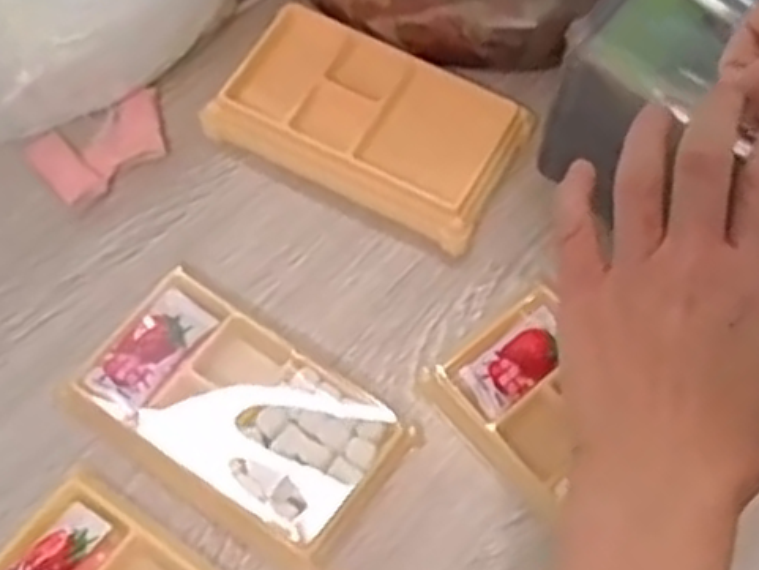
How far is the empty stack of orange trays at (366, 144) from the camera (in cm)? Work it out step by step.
Edge pixels: (242, 60), (497, 184)
Real size ≈ 13.4 cm
Size in the image = √((497 - 242)² + (184 - 60)²) = 284 px
Focal length ≈ 1050 px
Depth = focal length · real size / size in the image = 1050 · 13.4 / 284 = 49.5 cm
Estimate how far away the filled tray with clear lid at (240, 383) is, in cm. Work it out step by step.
Edge pixels: (114, 330), (361, 511)
Real size ≈ 12.8 cm
Size in the image = √((361 - 114)² + (511 - 330)²) = 306 px
Depth = focal length · real size / size in the image = 1050 · 12.8 / 306 = 43.9 cm
